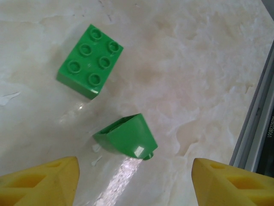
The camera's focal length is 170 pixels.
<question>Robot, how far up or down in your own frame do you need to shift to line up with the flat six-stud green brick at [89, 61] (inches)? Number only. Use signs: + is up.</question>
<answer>1.8</answer>
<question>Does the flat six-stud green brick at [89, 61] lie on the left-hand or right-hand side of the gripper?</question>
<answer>left</answer>
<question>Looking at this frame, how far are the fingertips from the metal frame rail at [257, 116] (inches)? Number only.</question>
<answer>9.9</answer>
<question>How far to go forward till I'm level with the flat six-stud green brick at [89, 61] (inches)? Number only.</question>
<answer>2.2</answer>
